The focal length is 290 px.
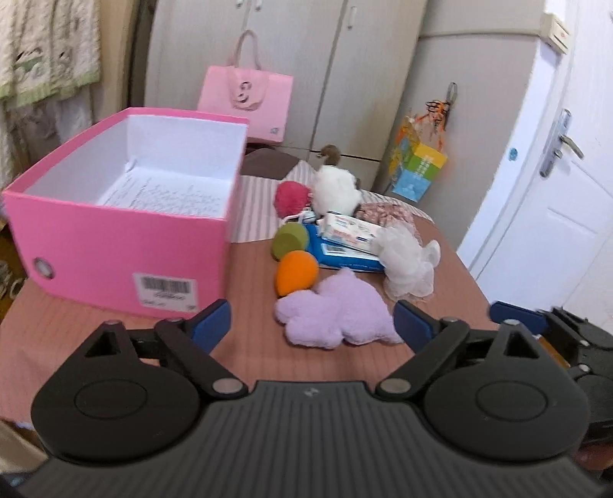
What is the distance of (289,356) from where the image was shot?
0.222 m

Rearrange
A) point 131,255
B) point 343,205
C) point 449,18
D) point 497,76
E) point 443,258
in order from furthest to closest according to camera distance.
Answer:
point 449,18, point 497,76, point 443,258, point 343,205, point 131,255

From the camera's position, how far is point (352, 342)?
0.237 m

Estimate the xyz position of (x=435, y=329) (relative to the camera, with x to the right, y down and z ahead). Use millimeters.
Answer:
(48, 36, 98)

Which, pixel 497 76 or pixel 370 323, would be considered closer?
pixel 370 323

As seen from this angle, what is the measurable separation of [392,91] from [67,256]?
1225 mm

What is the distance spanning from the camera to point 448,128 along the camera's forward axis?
81.1 cm

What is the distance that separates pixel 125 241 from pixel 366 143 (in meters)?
1.173

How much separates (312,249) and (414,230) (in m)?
0.151

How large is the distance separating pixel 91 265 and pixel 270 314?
0.162 metres

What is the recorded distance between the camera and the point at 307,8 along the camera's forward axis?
0.800 meters

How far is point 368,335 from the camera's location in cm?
23.5

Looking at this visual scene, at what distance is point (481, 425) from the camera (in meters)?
0.041

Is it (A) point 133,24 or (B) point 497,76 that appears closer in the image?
(B) point 497,76

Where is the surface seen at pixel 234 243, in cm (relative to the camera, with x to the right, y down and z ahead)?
(-8.7, 0.8, 32.6)

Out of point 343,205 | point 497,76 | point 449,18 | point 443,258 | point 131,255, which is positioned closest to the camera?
point 131,255

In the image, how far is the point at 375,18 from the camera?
858 millimetres

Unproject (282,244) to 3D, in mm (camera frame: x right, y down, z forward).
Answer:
(-29, 9, 310)

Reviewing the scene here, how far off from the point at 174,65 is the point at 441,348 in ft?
3.711

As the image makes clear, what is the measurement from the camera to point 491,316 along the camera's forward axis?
0.189 metres

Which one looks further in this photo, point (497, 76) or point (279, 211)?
point (497, 76)

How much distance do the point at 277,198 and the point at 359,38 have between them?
0.917 metres

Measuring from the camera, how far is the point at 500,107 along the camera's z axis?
0.585 meters
